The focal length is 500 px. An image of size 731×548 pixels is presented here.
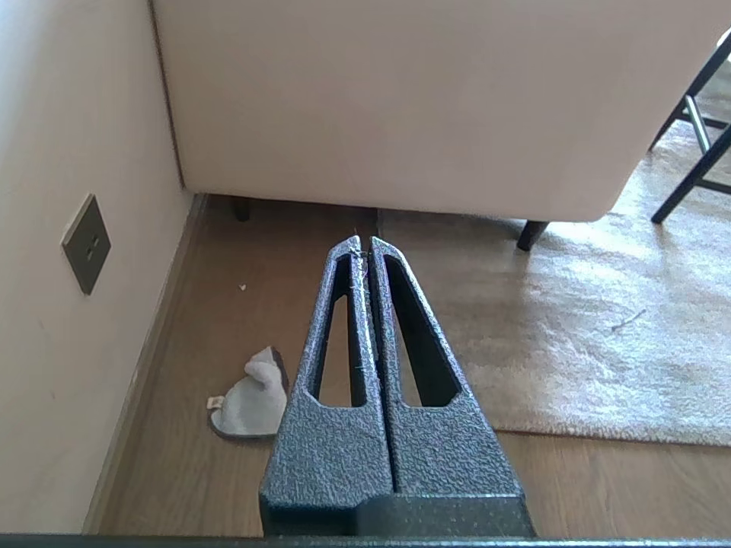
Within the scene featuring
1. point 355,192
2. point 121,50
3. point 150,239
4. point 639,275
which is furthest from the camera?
point 639,275

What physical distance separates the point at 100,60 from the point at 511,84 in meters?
0.599

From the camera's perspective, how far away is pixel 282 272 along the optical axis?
1037 millimetres

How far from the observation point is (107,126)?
580 millimetres

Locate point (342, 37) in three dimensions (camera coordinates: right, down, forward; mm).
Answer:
(-37, -353, 746)

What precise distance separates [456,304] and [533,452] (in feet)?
1.029

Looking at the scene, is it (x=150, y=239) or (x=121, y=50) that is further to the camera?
(x=150, y=239)

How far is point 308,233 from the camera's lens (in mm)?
1126

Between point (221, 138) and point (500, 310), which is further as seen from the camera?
point (500, 310)

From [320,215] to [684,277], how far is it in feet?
2.768

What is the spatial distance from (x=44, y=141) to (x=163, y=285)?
1.503 ft

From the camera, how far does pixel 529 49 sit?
774mm

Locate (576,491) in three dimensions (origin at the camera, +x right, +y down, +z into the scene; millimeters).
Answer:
(334, 347, 818)

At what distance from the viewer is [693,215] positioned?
53.68 inches

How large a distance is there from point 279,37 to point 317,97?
0.110 meters

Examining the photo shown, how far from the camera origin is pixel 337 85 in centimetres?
80.2

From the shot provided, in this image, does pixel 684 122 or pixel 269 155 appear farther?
pixel 684 122

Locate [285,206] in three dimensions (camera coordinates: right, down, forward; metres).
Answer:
(-0.195, -0.160, 1.175)

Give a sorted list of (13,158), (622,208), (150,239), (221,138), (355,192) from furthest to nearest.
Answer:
1. (622,208)
2. (355,192)
3. (221,138)
4. (150,239)
5. (13,158)

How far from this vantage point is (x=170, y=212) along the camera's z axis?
0.875 meters

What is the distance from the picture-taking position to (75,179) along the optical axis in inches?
19.76

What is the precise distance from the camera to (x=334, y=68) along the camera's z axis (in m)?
0.780

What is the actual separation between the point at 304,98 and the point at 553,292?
661 millimetres
